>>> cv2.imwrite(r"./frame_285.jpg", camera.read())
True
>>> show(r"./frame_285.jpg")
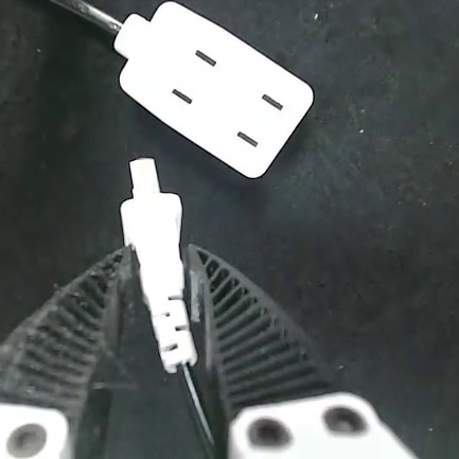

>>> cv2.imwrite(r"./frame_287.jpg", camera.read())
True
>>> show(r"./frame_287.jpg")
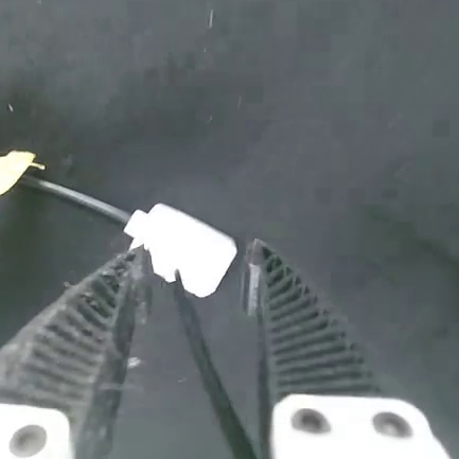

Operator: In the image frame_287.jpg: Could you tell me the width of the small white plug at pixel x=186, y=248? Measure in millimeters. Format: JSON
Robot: {"result_mm": 37}
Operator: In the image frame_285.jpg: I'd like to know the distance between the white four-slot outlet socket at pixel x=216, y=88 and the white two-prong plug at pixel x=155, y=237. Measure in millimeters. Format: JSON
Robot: {"result_mm": 43}
